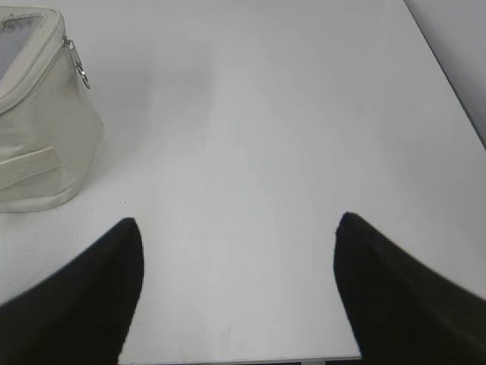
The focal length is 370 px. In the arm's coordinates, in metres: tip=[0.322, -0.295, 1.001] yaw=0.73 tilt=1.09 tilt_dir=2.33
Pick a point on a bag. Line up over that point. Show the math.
Bag: pixel (42, 129)
Spot straight below the gripper: (253, 364)
Gap right in the image ≈ -0.159 m
Gap up in the image ≈ 0.153 m
Image right, in the arm's axes = (cos(yaw), sin(yaw)) = (cos(0.73), sin(0.73)) = (0.745, 0.667)
Image up, in the arm's axes = (-sin(yaw), cos(yaw)) = (-0.667, 0.745)
Move = gap right × image right + gap up × image up = -0.159 × (0.745, 0.667) + 0.153 × (-0.667, 0.745) = (-0.221, 0.008) m
New position = tip + move = (0.322, -0.295) + (-0.221, 0.008) = (0.101, -0.287) m
Distance to move = √((-0.221)² + 0.008²) = 0.221 m
Lined up to begin with (within 0.02 m)? 0.221 ≥ 0.02, so no
